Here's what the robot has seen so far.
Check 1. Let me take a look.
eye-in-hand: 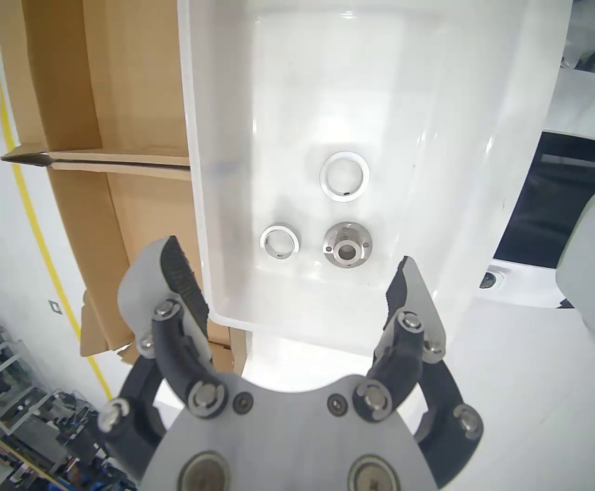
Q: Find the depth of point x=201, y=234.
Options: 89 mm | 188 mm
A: 188 mm
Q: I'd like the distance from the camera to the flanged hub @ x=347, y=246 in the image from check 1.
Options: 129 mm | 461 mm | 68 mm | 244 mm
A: 244 mm
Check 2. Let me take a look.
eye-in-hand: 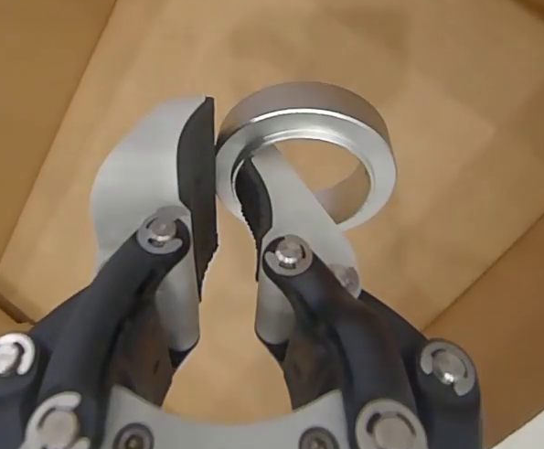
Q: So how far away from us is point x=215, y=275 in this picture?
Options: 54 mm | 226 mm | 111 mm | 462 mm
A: 226 mm
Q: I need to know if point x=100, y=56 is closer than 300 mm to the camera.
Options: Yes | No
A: Yes
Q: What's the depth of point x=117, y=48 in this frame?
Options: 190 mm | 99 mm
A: 190 mm
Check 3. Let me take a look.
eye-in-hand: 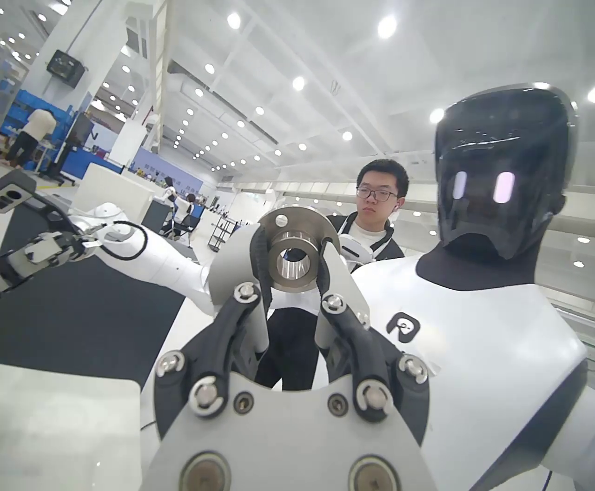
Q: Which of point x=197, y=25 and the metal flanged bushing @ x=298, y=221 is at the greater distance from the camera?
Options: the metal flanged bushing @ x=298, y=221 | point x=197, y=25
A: point x=197, y=25
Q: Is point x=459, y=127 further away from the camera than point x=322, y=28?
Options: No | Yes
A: No
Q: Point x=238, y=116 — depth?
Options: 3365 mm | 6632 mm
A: 6632 mm
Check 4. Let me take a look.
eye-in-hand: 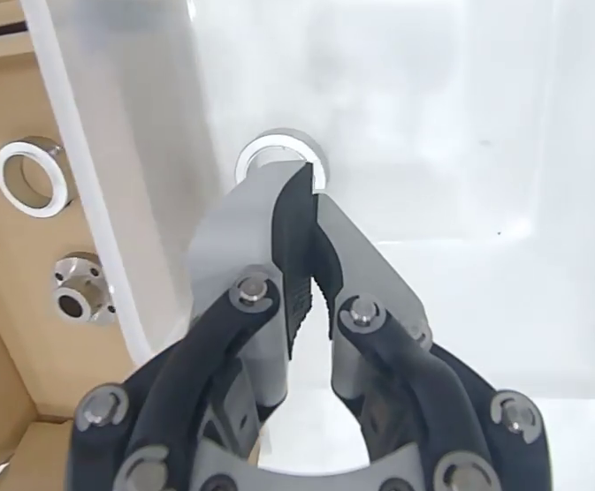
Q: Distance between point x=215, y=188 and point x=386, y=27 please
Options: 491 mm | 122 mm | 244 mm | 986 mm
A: 122 mm
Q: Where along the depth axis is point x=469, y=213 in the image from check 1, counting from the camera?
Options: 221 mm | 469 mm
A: 221 mm
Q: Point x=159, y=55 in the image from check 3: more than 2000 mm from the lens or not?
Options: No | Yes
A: Yes
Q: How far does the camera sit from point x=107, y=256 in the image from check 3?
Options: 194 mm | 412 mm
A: 412 mm
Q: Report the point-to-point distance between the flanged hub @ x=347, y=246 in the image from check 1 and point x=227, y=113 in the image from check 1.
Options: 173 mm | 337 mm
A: 173 mm
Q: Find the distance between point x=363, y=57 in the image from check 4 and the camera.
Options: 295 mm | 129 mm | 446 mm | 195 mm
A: 195 mm
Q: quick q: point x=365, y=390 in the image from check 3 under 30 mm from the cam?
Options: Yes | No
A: No
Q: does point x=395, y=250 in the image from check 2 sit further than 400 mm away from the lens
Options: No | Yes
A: No
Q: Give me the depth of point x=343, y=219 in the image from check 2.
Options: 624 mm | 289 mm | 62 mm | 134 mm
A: 134 mm
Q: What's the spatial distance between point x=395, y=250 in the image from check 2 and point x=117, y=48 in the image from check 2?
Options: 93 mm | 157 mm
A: 157 mm
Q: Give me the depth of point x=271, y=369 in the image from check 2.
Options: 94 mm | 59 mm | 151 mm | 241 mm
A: 241 mm
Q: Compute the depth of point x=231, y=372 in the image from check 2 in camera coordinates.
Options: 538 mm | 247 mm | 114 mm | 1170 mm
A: 247 mm
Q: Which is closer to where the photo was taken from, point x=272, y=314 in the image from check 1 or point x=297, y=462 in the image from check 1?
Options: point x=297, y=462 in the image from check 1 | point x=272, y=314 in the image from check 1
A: point x=297, y=462 in the image from check 1
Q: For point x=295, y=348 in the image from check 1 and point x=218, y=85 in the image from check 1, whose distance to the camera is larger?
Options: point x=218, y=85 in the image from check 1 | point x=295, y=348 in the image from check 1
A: point x=295, y=348 in the image from check 1
